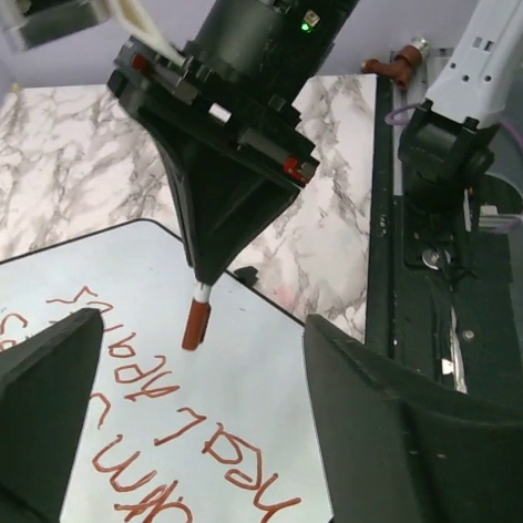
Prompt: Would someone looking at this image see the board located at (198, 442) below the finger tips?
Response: yes

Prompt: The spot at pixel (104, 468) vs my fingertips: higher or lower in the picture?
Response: lower

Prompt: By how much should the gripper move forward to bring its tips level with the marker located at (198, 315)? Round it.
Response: approx. 8 centimetres

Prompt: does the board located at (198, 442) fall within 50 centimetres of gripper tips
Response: yes

